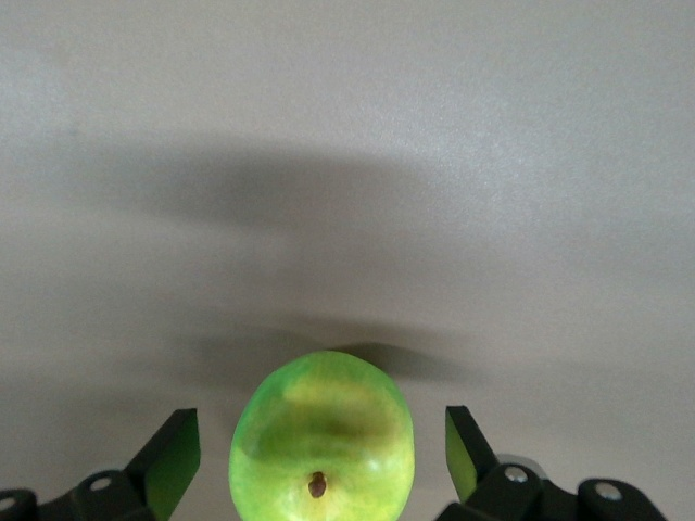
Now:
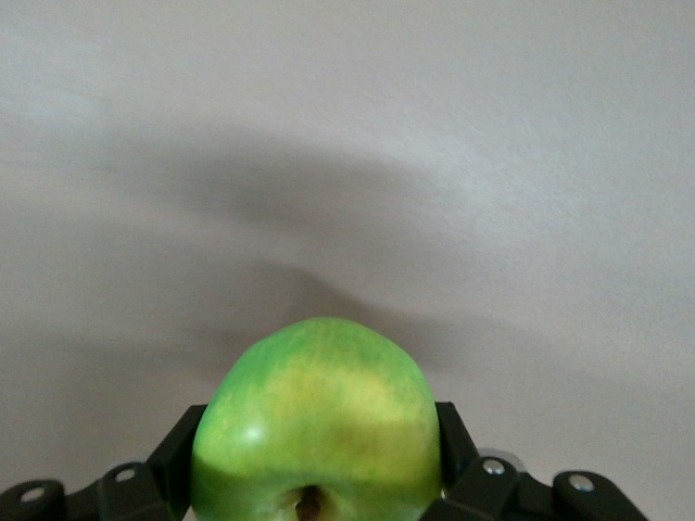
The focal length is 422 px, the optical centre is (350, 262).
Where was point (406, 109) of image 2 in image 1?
[396, 18]
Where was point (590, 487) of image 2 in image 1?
on the gripper
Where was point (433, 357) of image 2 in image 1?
[459, 303]
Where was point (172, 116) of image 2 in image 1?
[131, 63]
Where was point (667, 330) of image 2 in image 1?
out of view
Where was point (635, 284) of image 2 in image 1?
[681, 191]
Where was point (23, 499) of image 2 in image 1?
on the gripper
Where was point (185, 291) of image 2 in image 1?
[172, 263]
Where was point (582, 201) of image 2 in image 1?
[610, 100]
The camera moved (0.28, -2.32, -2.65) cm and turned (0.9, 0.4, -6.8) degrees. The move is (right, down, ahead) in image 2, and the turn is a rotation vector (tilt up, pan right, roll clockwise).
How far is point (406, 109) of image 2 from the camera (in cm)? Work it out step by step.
Match in image 1: (396, 18)
Lens distortion: small
Corrected for the turn = (396, 18) rotated by (-0.9, -0.4, 6.8) degrees = (421, 34)
Parallax in y = 34 − 109 = -75 px
Pixels from centre = 34 − 262 = -228 px
Depth = (focal length × move down − pixels from centre × move ahead) / parallax = (422 × (-2.32) − (-228) × (-2.65)) / (-75) = (-979.04 − 604.2) / (-75) = -1583.24 / (-75) = 21.1 cm
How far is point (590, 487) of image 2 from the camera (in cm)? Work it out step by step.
Match in image 1: it moves with the camera, so can't triangulate
Depth by eye ≈ 9.6 cm
